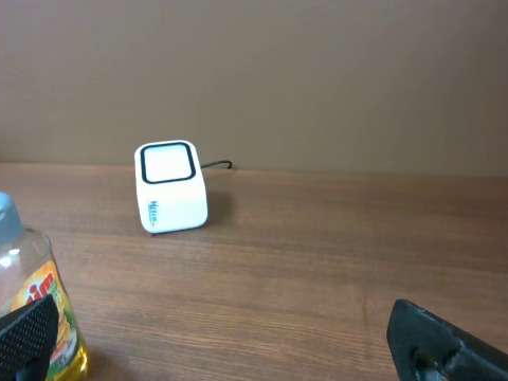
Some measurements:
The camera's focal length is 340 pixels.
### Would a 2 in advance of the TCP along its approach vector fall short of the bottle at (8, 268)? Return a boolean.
True

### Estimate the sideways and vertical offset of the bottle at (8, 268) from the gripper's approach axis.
Left by 0.135 m, then down by 0.062 m

